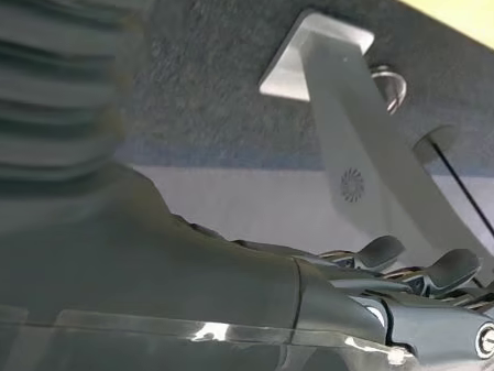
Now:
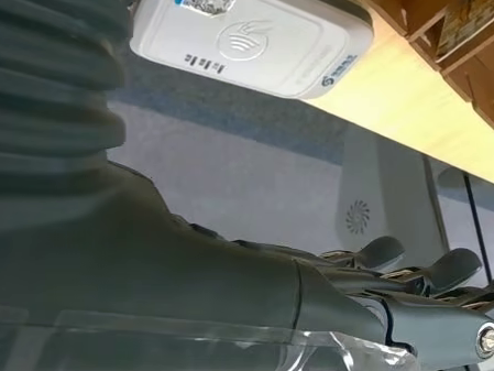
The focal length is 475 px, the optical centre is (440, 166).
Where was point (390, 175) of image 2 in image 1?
[369, 138]
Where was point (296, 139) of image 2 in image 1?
[263, 154]
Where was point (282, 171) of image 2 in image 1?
[258, 195]
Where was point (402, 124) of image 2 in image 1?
out of view
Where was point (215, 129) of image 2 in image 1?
[179, 168]
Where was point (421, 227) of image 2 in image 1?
[415, 177]
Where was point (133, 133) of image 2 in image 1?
hidden
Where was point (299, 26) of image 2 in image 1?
out of view
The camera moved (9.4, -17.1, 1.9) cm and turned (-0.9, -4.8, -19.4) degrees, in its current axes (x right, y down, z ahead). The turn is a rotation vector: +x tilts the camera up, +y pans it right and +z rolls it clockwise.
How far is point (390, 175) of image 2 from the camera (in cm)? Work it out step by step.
Same point in image 1: (369, 138)
Lens distortion: small
Without the rotation = (369, 138) rotated by (0.9, 4.8, 19.4) degrees = (423, 116)
Parallax in y = 116 - 175 = -59 px
Pixels from centre = 116 - 166 = -50 px
Depth = (focal length * move down - pixels from centre * move ahead) / parallax = (475 * (-17.1) - (-50) * 1.9) / (-59) = (-8122.5 - (-95)) / (-59) = -8027.5 / (-59) = 136.1 cm
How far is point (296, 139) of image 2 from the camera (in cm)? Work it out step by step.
Same point in image 1: (263, 154)
Lens distortion: small
Without the rotation = (263, 154) rotated by (0.9, 4.8, 19.4) degrees = (321, 97)
Parallax in y = 97 - 139 = -42 px
Pixels from centre = 97 - 166 = -69 px
Depth = (focal length * move down - pixels from centre * move ahead) / parallax = (475 * (-17.1) - (-69) * 1.9) / (-42) = (-8122.5 - (-131.1)) / (-42) = -7991.4 / (-42) = 190.3 cm
